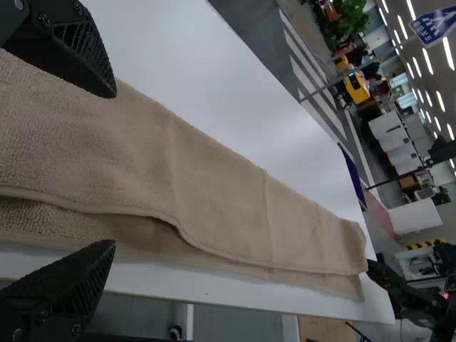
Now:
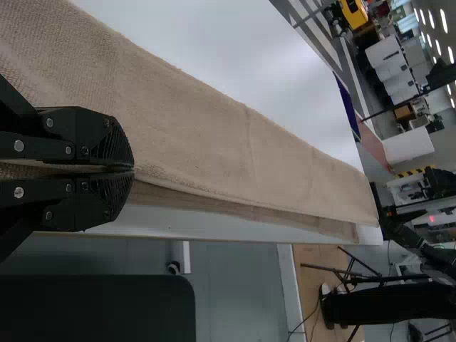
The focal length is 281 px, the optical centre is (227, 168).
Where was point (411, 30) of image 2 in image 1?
[411, 107]
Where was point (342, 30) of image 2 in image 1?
[346, 103]
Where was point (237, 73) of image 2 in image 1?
[260, 153]
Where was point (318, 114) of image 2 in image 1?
[328, 188]
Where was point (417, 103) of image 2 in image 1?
[421, 174]
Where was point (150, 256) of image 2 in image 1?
[153, 317]
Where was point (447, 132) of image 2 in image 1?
[452, 206]
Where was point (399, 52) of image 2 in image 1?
[400, 126]
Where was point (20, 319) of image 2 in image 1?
out of view
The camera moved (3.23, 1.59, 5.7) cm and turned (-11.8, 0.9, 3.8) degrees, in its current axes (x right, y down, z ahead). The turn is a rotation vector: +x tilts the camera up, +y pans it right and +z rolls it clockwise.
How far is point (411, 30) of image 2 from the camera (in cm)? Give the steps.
Same point in image 1: (411, 107)
Lens distortion: small
With the camera's turn undone = (411, 107) rotated by (11.8, -0.9, -3.8) degrees = (411, 30)
Shift in x = 411 - 411 = 0 px, too small to triangulate
Estimated depth ≈ 707.2 cm
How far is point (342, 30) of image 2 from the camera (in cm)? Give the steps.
Same point in image 1: (346, 103)
Lens distortion: small
With the camera's turn undone = (346, 103) rotated by (11.8, -0.9, -3.8) degrees = (343, 30)
Shift in x = 343 - 342 = 1 px, too small to triangulate
Estimated depth ≈ 664.5 cm
